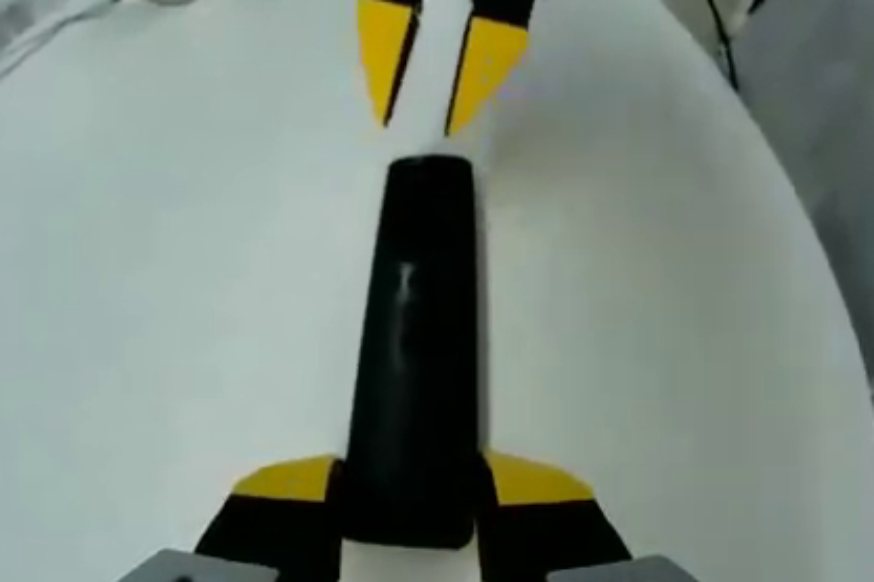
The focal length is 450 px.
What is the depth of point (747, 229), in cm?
17.6
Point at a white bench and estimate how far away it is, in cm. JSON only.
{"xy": [59, 325], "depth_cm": 16.4}
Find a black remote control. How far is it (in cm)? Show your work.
Position in the image: (411, 348)
Edges: (361, 345), (477, 356)
Size in pixels = sqrt((477 - 361)^2 + (356 - 345)^2) = 117 px
Actual size: about 3.8 cm
Distance from the camera = focal length * actual size / size in pixels = 450 * 3.8 / 117 = 14.6 cm
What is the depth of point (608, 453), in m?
0.124
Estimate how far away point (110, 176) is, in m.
0.231
